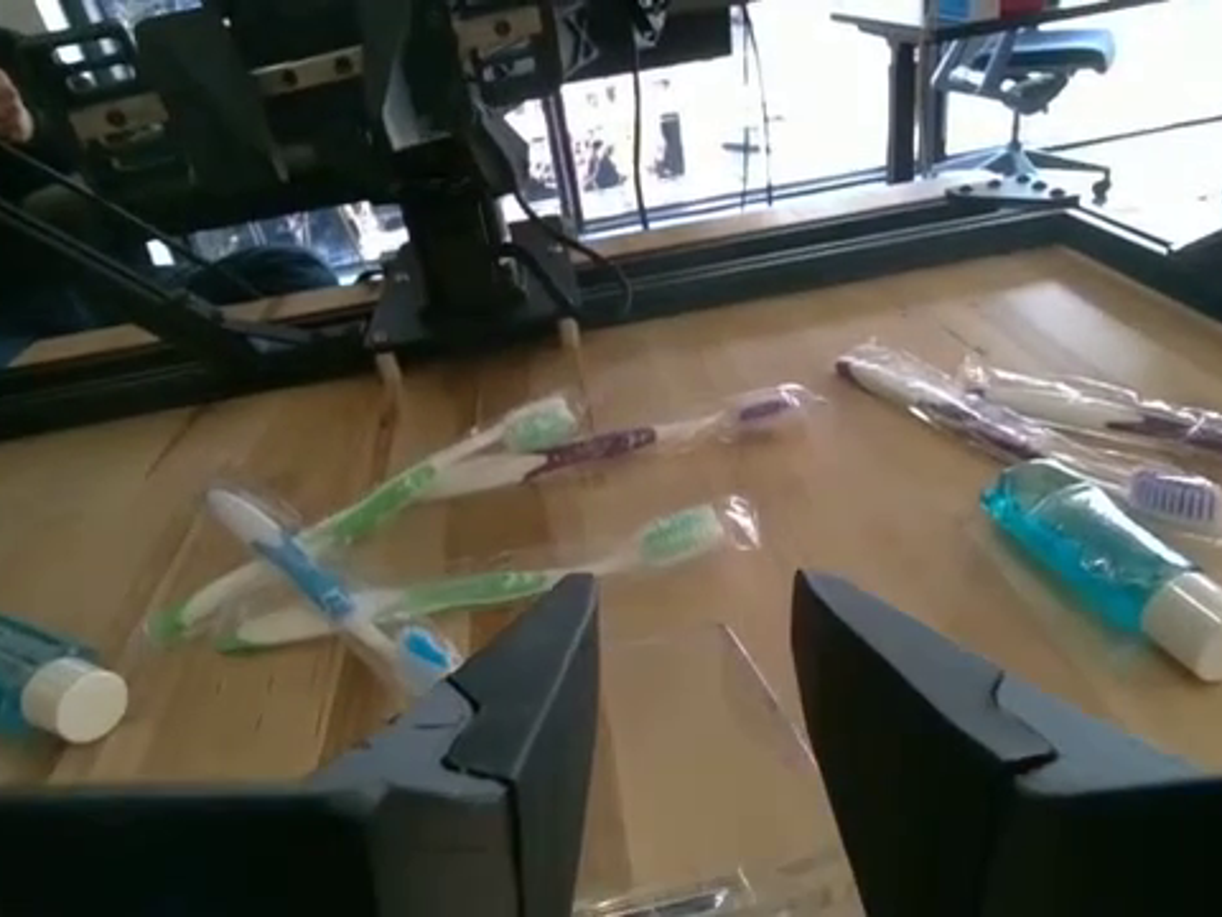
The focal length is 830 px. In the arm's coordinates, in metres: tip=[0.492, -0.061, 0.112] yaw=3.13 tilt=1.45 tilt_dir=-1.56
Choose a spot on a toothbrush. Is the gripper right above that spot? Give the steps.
Toothbrush: pixel (757, 411)
Going straight down, the gripper lands: below the image
Offset right in the image ≈ 0.032 m
Offset up in the image ≈ 0.257 m
Image right, in the arm's axes = (cos(yaw), sin(yaw)) = (cos(3.13), sin(3.13)) = (-1.000, 0.012)
Image up, in the arm's axes = (-sin(yaw), cos(yaw)) = (-0.012, -1.000)
Move = offset right * image right + offset up * image up = 0.032 * (-1.000, 0.012) + 0.257 * (-0.012, -1.000) = (-0.035, -0.257) m
Goal = tip + move = (0.492, -0.061) + (-0.035, -0.257) = (0.457, -0.318) m
Length of the move = sqrt((-0.035)^2 + (-0.257)^2) = 0.259 m
Lined up (within 0.02 m)? 0.259 >= 0.02, so no
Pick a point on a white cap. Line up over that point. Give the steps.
White cap: pixel (1200, 622)
Going straight down, the gripper lands: below the image
Offset right in the image ≈ 0.128 m
Offset up in the image ≈ 0.084 m
Image right, in the arm's axes = (cos(yaw), sin(yaw)) = (cos(3.13), sin(3.13)) = (-1.000, 0.012)
Image up, in the arm's axes = (-sin(yaw), cos(yaw)) = (-0.012, -1.000)
Move = offset right * image right + offset up * image up = 0.128 * (-1.000, 0.012) + 0.084 * (-0.012, -1.000) = (-0.129, -0.082) m
Goal = tip + move = (0.492, -0.061) + (-0.129, -0.082) = (0.363, -0.143) m
Length of the move = sqrt((-0.129)^2 + (-0.082)^2) = 0.153 m
Lined up to begin with (within 0.02 m)? 0.153 >= 0.02, so no
